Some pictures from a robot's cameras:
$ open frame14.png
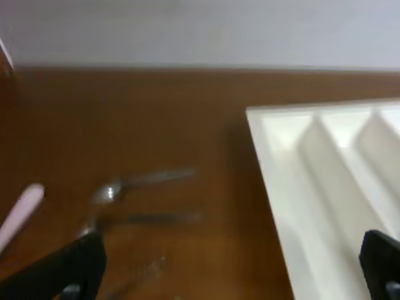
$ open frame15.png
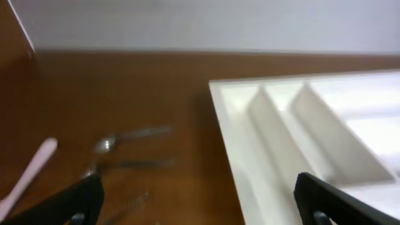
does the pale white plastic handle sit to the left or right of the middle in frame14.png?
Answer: Left.
